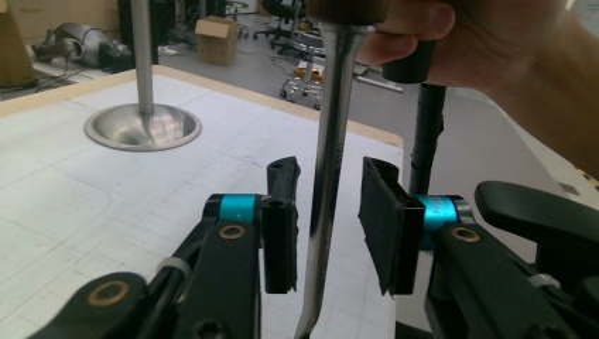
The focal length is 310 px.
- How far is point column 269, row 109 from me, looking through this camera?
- Estimated at 22.2 inches.
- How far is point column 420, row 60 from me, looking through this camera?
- Estimated at 6.2 inches.
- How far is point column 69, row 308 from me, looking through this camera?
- Estimated at 2.1 inches.
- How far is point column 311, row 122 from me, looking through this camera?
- Estimated at 21.8 inches.
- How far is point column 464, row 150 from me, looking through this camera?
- Estimated at 91.3 inches.
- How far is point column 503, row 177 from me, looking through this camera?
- Estimated at 80.9 inches.
